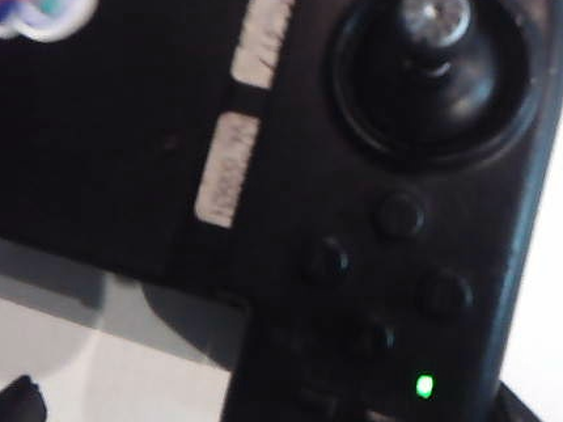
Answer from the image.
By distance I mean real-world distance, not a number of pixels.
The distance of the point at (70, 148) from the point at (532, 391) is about 10.3 centimetres.
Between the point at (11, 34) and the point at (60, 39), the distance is 1.1 centimetres.
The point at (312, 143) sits 9.6 centimetres from the camera.
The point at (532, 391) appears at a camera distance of 12.3 centimetres.
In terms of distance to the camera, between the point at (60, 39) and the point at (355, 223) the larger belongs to the point at (60, 39).
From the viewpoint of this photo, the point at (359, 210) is 9.2 centimetres away.
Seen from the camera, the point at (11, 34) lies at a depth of 11.7 centimetres.
